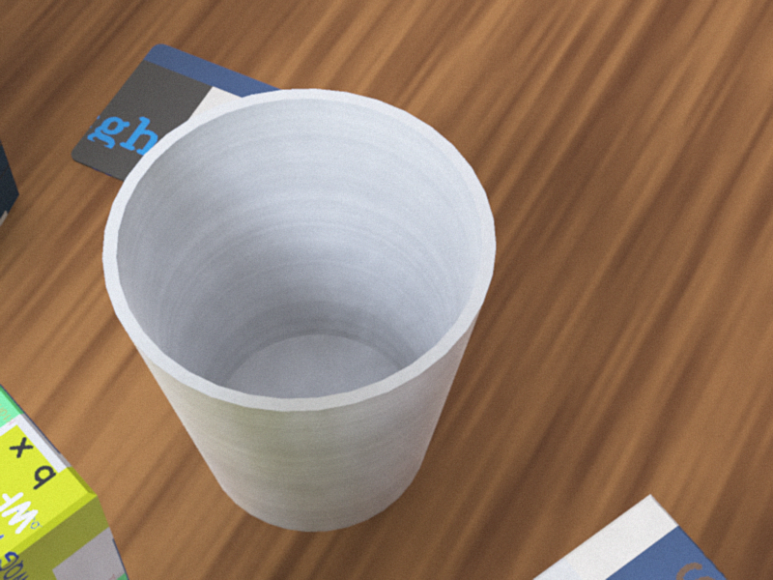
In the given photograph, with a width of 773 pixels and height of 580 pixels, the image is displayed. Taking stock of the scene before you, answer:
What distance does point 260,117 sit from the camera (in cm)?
36.3

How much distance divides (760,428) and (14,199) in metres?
0.231

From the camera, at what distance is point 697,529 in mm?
398

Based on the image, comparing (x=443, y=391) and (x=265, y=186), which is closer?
(x=443, y=391)

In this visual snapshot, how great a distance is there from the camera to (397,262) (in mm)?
392

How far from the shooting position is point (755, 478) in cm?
40.6

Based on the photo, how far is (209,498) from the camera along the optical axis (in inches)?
15.88

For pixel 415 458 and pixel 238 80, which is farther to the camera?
pixel 238 80

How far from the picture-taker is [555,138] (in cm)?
47.1

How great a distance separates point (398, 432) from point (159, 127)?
169 millimetres

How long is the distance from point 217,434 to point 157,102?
0.169 metres

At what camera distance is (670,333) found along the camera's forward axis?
1.416 feet

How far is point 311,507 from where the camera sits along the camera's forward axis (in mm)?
377

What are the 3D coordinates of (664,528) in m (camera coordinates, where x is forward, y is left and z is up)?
(0.335, -0.062, -0.053)

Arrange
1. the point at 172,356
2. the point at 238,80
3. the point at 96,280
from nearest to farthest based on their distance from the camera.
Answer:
the point at 172,356, the point at 96,280, the point at 238,80

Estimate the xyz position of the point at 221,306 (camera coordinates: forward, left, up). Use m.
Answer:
(0.400, 0.044, -0.005)

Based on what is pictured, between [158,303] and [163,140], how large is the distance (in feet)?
0.134

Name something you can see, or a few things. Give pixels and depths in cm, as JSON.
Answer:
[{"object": "cup", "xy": [302, 294], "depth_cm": 41.4}]
